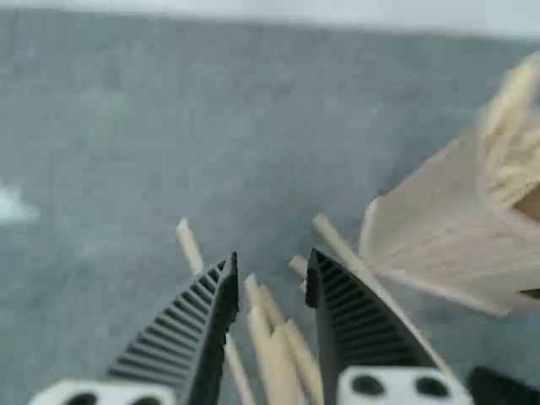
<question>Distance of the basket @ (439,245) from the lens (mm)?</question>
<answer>245 mm</answer>
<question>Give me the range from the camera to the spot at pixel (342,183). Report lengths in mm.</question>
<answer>352 mm</answer>
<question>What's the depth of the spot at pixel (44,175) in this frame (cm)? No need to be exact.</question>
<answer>31 cm</answer>
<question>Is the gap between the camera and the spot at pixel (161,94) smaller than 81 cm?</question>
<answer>Yep</answer>
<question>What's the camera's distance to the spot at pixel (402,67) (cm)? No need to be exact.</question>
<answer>42 cm</answer>
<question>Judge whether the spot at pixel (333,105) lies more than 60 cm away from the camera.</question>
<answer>Nope</answer>
